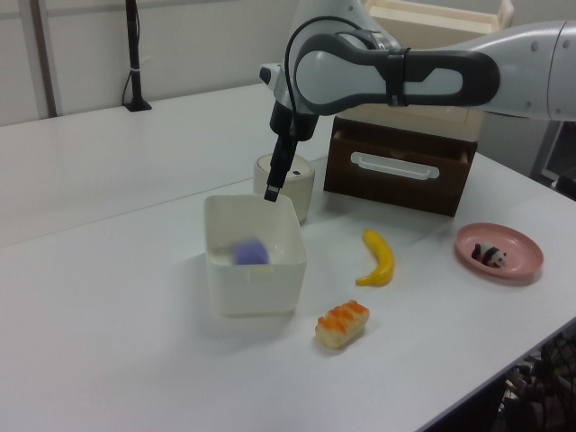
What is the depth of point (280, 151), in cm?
88.1
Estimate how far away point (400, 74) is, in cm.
63.7
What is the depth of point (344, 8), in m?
0.75
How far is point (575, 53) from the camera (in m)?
0.57
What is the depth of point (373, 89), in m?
0.66
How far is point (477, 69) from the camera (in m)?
0.60
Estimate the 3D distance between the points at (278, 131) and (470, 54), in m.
0.35
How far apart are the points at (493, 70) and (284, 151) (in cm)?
36.3
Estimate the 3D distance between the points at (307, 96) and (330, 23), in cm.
12.9
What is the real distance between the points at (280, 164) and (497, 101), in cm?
35.2
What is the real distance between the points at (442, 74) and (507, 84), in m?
0.07
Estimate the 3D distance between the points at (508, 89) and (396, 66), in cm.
12.6
